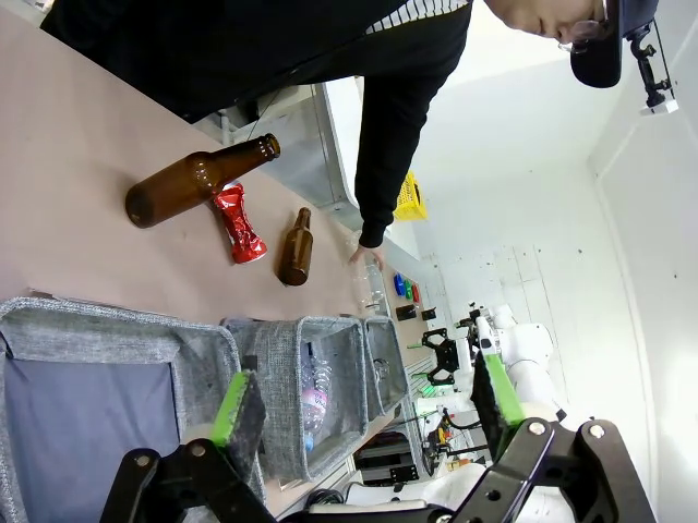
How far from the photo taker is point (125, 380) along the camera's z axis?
34.0 cm

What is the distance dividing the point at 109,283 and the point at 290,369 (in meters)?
0.232

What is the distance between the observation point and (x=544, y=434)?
0.088 meters

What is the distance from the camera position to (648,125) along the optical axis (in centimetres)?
200.4

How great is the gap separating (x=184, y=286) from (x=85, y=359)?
18.5 centimetres

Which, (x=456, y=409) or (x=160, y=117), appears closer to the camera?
(x=160, y=117)

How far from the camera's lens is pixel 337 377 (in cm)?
73.5

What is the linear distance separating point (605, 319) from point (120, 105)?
12.723ft

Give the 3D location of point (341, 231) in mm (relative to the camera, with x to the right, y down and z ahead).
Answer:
(-20, -100, 1108)

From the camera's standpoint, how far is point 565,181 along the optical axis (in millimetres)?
3384

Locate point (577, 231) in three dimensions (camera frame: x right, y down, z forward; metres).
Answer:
(2.156, -0.337, 3.305)

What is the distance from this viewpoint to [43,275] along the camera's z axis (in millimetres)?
284

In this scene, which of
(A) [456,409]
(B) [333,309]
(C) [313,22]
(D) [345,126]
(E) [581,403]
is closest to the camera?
(C) [313,22]

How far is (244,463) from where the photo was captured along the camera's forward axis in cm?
10.8

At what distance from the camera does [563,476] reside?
8.6cm

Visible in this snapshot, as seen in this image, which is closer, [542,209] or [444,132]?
[444,132]

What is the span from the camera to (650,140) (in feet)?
6.704

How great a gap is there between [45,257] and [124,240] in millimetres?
110

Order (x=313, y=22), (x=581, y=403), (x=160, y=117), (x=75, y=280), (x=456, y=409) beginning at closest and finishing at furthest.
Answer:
1. (x=75, y=280)
2. (x=313, y=22)
3. (x=160, y=117)
4. (x=456, y=409)
5. (x=581, y=403)

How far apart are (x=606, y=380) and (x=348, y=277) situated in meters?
3.317

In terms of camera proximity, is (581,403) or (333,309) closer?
(333,309)

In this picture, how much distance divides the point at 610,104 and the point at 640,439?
3074 mm

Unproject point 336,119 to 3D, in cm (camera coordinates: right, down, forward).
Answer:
(-4.8, -56.6, 144.6)
